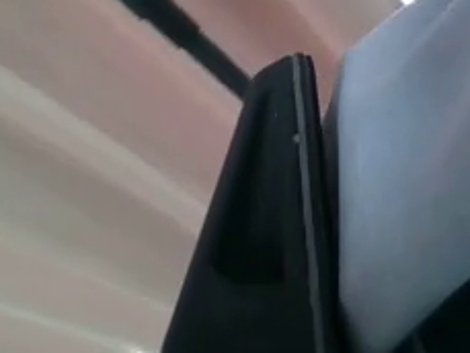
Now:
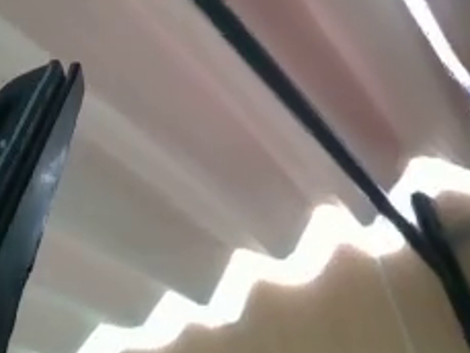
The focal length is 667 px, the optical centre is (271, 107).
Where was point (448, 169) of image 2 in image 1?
hidden
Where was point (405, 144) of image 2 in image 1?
hidden
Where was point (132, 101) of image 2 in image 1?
[143, 140]
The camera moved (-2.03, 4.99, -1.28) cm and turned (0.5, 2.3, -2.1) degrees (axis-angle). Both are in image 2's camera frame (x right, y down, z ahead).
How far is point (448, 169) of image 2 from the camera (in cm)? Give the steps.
In image 1: hidden, so can't triangulate
Estimated depth: about 112.4 cm
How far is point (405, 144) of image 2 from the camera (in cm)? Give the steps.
In image 1: hidden, so can't triangulate
Estimated depth: about 103.6 cm
